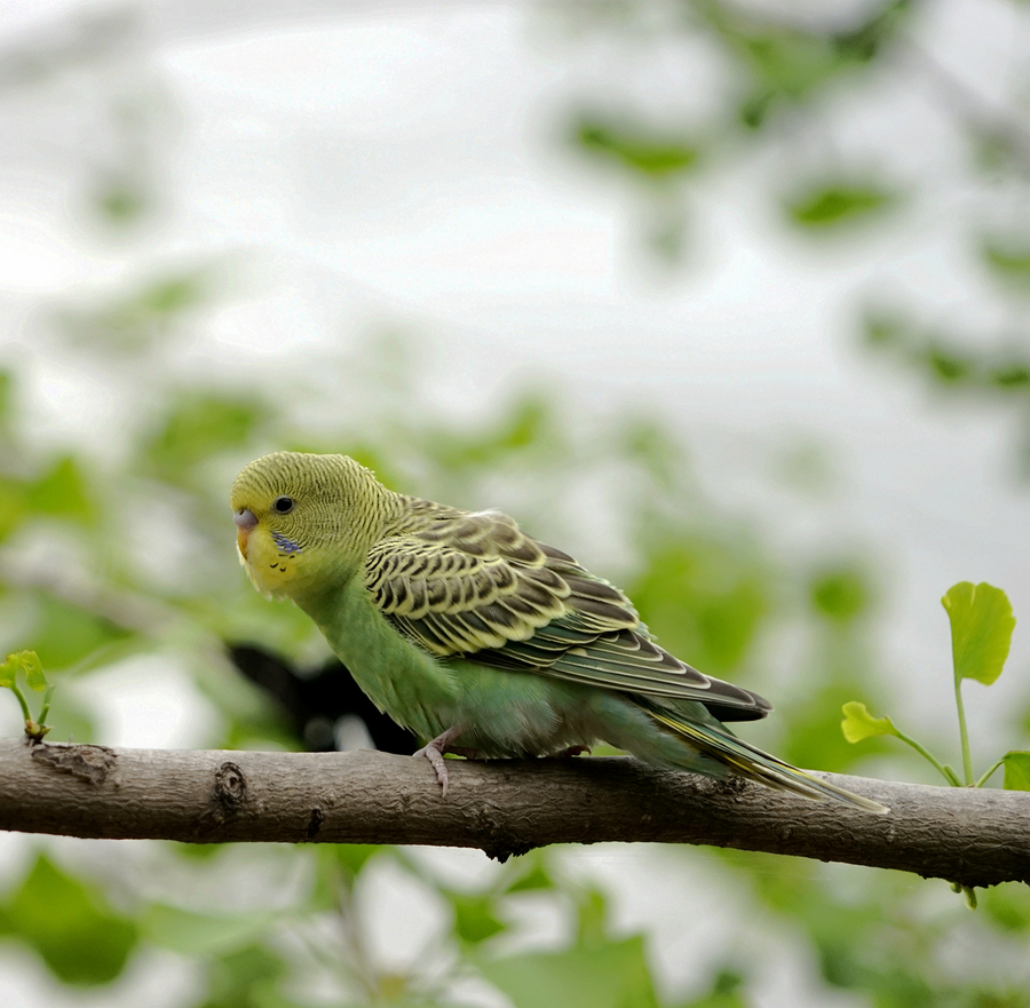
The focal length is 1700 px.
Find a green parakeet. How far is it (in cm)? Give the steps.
Location: (486, 631)
Edge pixels: (230, 498), (885, 809)
Apparent span = √((885 - 230)² + (809 - 498)²) = 725 px
Physical span ≈ 17.5 cm
Distance from the camera = focal length × physical span / apparent span = 1700 × 17.5 / 725 = 41.0 cm
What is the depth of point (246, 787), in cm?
34.8
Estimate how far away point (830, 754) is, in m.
0.53
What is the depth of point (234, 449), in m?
0.59
